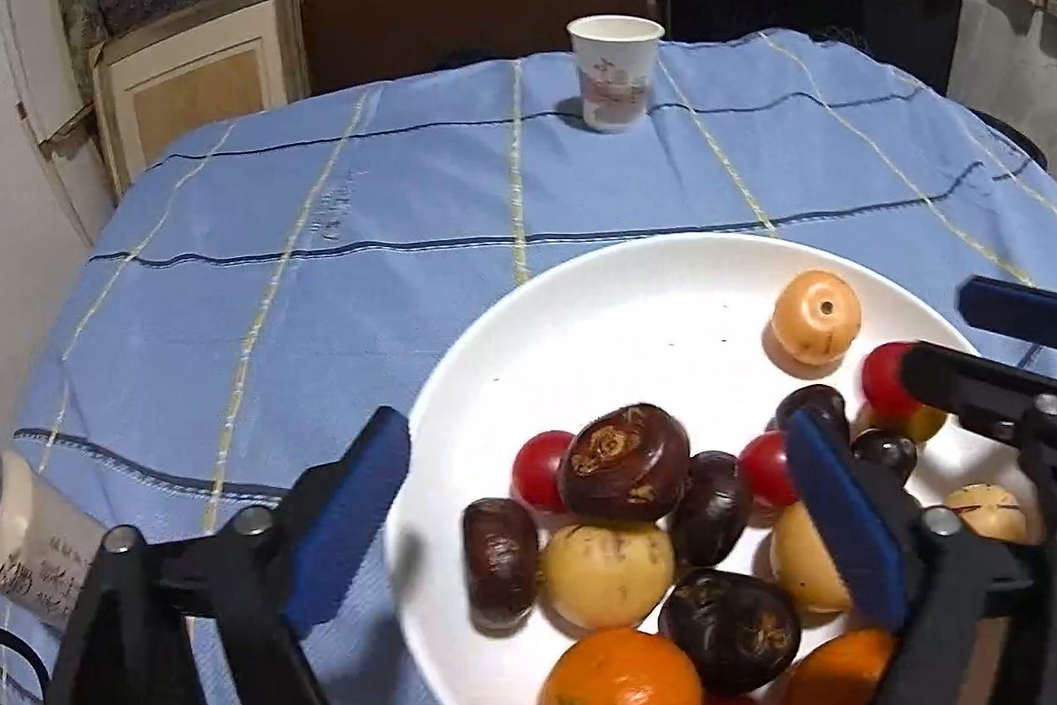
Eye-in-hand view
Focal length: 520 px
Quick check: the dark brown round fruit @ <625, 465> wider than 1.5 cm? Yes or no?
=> yes
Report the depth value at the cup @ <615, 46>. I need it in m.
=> I'd say 0.358 m.
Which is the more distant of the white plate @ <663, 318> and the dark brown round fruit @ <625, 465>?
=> The farther one is the white plate.
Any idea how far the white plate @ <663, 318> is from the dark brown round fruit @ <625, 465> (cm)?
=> The distance is about 11.1 cm.
